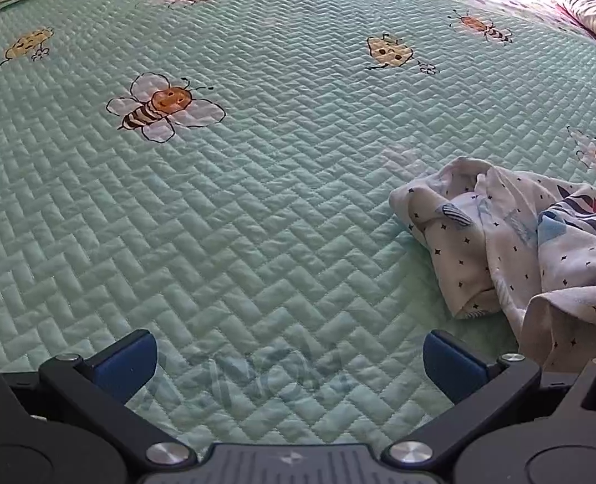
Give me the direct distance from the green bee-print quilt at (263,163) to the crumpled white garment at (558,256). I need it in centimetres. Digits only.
26.0
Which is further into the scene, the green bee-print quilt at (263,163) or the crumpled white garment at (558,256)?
green bee-print quilt
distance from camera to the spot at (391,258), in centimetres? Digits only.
31.6
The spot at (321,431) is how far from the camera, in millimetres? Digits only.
233
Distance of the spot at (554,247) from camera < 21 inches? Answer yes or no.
yes
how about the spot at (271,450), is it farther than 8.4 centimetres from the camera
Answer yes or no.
no
